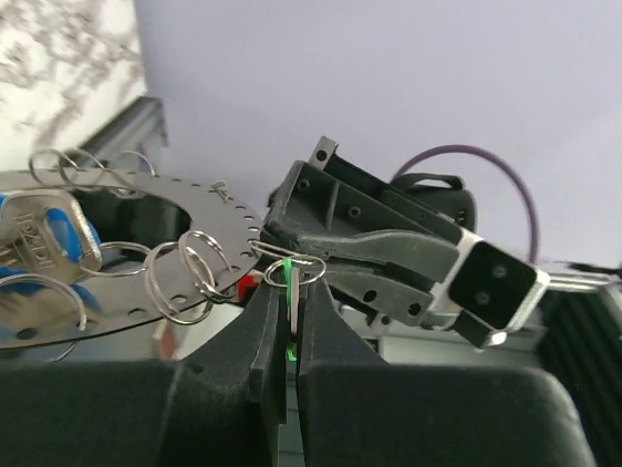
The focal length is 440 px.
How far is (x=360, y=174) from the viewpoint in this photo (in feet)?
0.822

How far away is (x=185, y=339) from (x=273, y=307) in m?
1.036

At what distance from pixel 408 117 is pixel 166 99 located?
0.425 meters

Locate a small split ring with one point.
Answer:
(294, 272)

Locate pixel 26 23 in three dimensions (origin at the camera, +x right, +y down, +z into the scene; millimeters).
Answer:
(-282, -207, 426)

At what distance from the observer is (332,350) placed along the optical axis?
82mm

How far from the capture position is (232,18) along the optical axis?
0.675m

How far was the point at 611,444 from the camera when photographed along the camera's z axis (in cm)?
217.8

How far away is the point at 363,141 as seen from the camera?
780 mm

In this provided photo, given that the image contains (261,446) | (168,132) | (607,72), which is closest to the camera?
(261,446)

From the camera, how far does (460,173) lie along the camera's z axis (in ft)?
2.640

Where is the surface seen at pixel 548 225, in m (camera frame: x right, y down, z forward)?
(0.473, -0.016, 0.853)

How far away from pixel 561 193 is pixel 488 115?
0.738 ft

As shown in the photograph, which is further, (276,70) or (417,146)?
(417,146)

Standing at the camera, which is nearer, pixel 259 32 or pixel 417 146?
pixel 259 32

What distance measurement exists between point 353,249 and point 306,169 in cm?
5.4

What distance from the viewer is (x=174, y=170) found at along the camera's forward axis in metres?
0.853

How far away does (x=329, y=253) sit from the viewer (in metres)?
0.180
